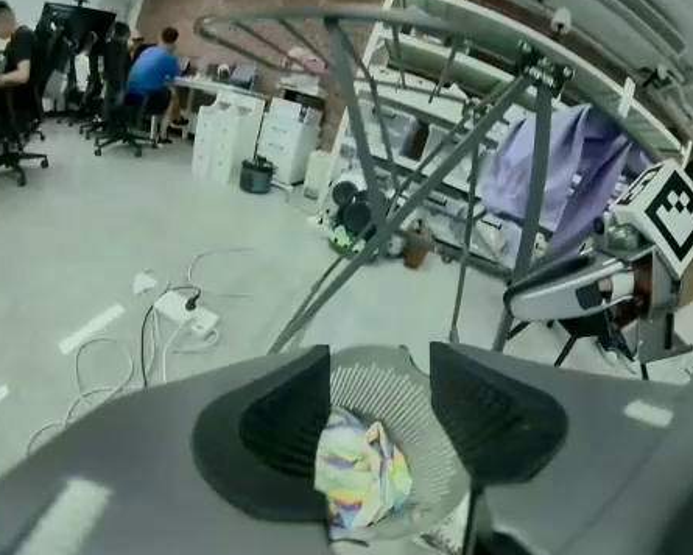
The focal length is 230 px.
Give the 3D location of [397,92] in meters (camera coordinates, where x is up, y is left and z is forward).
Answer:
(1.262, -0.330, 1.273)

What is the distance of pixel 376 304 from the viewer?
1.11 m

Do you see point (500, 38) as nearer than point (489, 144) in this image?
Yes

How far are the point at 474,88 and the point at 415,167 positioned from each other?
1.02 m

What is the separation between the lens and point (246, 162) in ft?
5.28

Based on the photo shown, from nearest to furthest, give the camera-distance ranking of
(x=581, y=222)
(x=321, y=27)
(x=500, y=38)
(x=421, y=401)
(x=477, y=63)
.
(x=500, y=38)
(x=581, y=222)
(x=421, y=401)
(x=477, y=63)
(x=321, y=27)

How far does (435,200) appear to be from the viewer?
4.881 ft

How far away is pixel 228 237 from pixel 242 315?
544 millimetres

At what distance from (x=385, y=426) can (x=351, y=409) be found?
0.338 feet

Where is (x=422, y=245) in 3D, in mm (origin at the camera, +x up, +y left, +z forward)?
(59, -147, 433)

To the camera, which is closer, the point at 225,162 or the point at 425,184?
the point at 425,184

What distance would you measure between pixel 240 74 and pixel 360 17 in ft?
8.60

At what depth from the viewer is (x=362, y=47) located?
1595mm

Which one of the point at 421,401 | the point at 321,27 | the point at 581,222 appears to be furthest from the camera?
the point at 321,27

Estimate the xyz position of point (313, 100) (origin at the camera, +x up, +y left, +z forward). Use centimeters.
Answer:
(158.8, 34.5, 176.6)

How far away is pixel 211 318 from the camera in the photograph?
760 mm

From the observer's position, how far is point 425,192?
1.087 ft

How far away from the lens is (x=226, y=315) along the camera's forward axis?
2.705 ft

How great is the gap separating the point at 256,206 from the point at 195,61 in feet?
8.60

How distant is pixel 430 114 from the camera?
1.36 meters

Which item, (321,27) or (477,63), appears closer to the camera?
(477,63)

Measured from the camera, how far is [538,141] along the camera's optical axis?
24.3cm

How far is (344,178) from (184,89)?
249.2 centimetres
